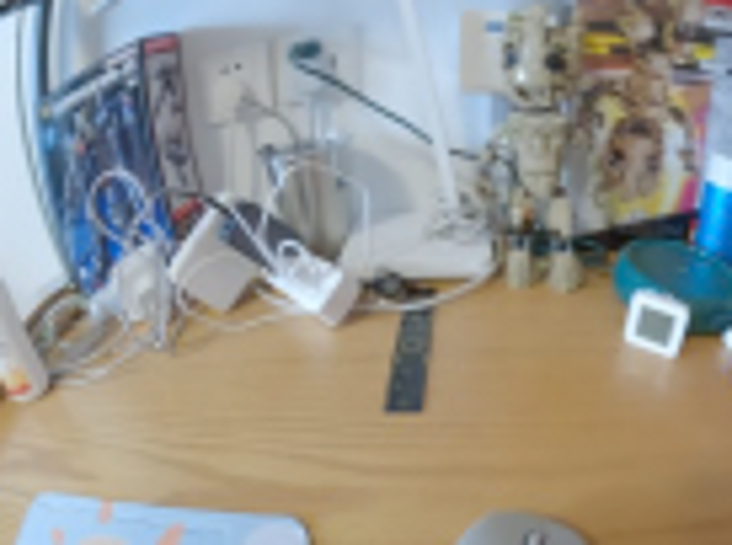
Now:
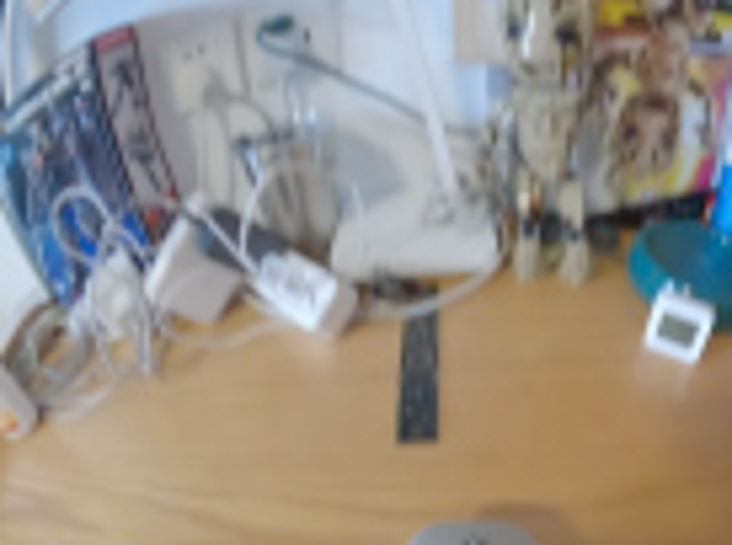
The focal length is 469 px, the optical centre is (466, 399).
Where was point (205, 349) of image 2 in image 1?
[217, 331]
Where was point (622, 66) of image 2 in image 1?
[609, 95]
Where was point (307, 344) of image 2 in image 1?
[311, 329]
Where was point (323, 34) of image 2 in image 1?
[347, 61]
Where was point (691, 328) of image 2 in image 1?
[668, 320]
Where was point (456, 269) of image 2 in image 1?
[453, 274]
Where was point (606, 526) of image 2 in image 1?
[580, 490]
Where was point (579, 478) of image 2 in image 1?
[555, 447]
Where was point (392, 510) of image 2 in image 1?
[374, 466]
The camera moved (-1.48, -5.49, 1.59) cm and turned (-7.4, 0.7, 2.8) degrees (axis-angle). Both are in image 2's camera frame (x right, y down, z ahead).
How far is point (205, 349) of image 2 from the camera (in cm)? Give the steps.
Match in image 1: (217, 331)
Lens distortion: too large to triangulate
Depth ~ 34.8 cm
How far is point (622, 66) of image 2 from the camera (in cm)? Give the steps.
Match in image 1: (609, 95)
Lens distortion: too large to triangulate
Depth ~ 29.0 cm
